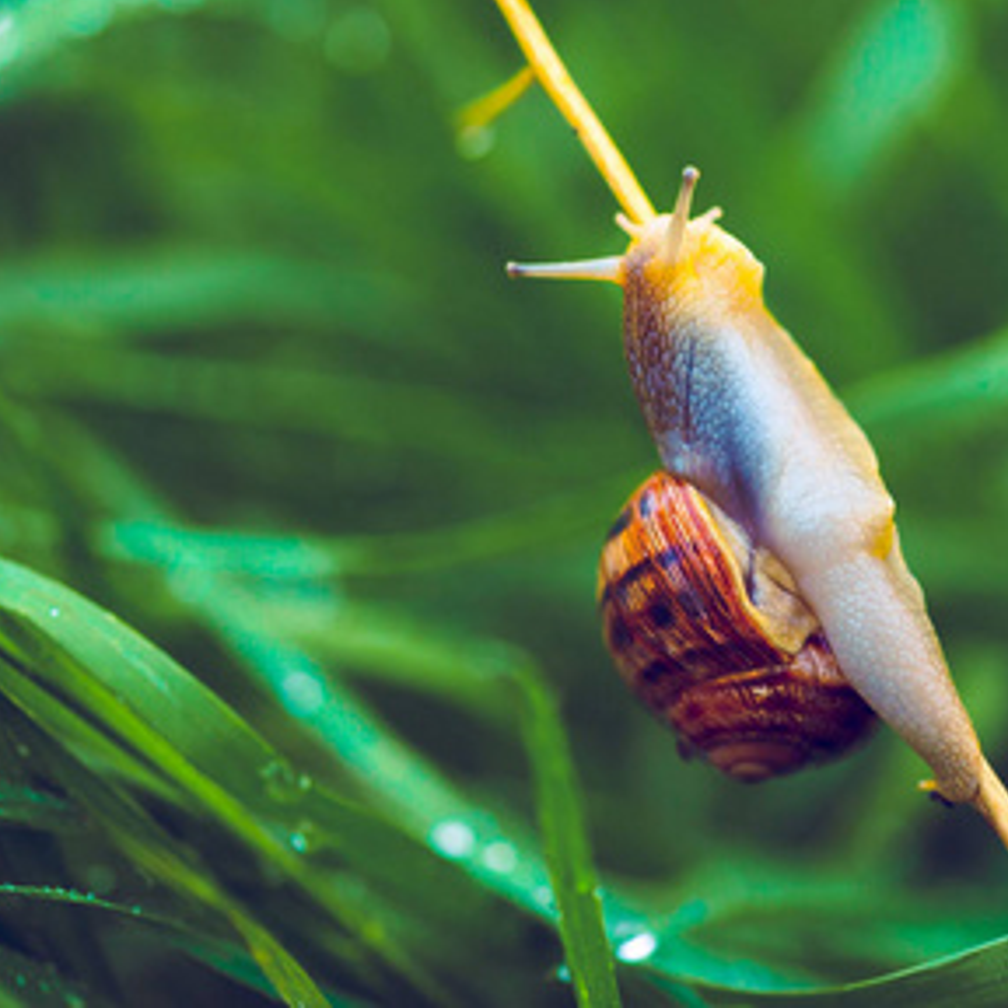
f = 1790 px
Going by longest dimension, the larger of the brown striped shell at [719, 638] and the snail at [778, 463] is the snail.
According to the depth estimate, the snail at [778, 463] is fourteen centimetres from the camera.
